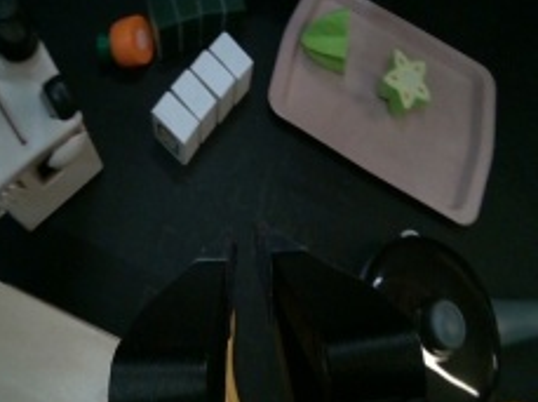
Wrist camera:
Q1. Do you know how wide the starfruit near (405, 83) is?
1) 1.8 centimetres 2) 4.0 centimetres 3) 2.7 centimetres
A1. 2)

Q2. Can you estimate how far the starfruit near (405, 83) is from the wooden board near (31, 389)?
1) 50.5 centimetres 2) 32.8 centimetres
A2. 2)

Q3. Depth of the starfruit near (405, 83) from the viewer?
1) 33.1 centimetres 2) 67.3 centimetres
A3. 1)

